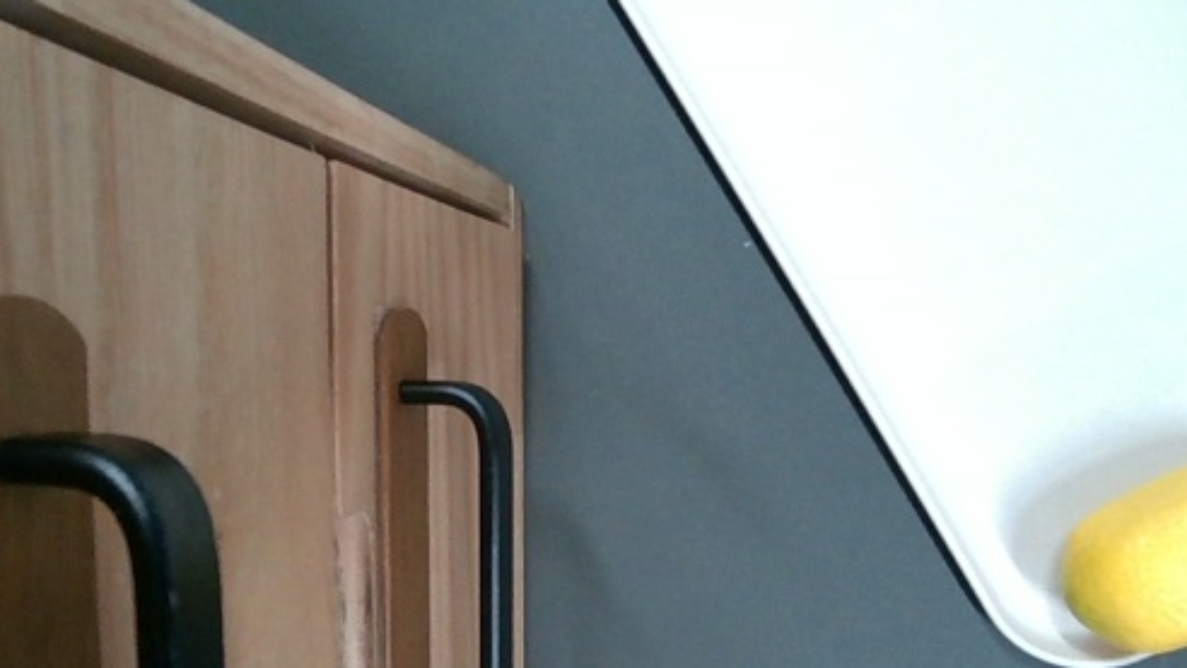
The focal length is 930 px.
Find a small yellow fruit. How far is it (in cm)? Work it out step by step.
Location: (1161, 563)
Edge pixels: (1158, 478), (1158, 649)
Size in the image = 649 - 478 = 171 px
Physical size ~ 5.6 cm
Depth = focal length * physical size / size in the image = 930 * 5.6 / 171 = 30.5 cm
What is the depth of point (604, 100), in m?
0.380
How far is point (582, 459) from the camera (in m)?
0.404
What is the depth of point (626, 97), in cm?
37.7
